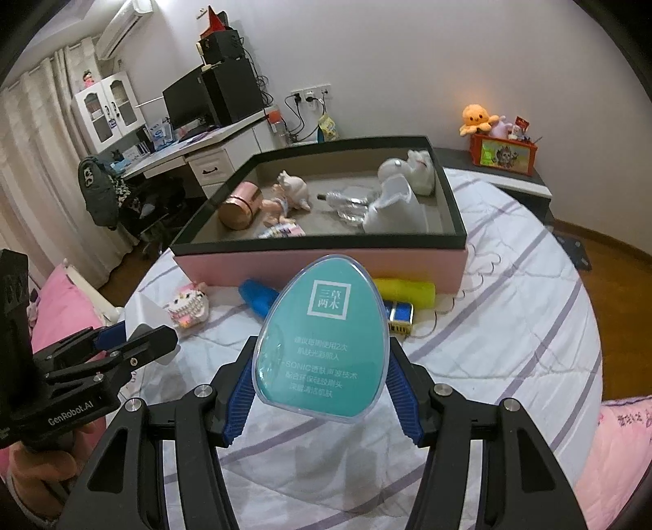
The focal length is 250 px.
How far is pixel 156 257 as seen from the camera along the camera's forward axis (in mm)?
1774

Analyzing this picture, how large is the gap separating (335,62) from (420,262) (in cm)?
134.2

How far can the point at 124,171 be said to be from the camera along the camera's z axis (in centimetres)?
148.5

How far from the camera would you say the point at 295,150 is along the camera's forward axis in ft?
1.15

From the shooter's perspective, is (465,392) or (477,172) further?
(477,172)

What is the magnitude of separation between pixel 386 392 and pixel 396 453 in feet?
0.14

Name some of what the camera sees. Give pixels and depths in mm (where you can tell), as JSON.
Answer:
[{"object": "glass bottle", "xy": [346, 201]}, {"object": "pink box", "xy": [231, 267], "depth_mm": 225}, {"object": "small doll", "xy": [287, 196], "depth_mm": 287}, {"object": "teal egg-shaped case", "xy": [322, 338], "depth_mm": 94}, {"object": "rose-gold tin", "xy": [239, 205], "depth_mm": 285}]

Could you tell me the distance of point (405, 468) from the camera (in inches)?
4.35

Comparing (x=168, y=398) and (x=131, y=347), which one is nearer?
(x=131, y=347)

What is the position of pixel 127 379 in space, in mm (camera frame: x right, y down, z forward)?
(-113, 58, 106)

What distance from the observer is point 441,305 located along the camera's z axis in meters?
0.18

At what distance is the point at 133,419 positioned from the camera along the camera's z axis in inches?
2.07

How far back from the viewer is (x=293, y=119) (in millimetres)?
1266

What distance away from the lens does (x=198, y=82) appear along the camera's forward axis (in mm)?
1051

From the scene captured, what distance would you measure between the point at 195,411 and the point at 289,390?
0.119ft

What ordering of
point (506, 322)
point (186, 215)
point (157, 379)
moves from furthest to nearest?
point (186, 215) → point (157, 379) → point (506, 322)

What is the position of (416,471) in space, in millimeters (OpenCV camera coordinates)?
(55, 111, 107)

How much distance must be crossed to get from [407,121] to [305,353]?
4.483 ft
